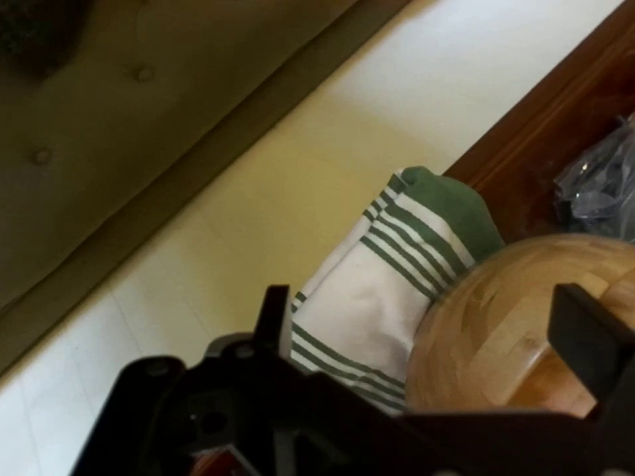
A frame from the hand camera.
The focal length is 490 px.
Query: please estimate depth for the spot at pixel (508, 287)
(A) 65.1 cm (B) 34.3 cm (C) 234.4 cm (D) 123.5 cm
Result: B
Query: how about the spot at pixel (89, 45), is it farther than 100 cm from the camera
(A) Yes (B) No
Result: B
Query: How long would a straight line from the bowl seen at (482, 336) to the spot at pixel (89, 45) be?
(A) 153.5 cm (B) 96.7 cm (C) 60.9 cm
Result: C
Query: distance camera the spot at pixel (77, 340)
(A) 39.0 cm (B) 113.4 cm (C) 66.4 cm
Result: C
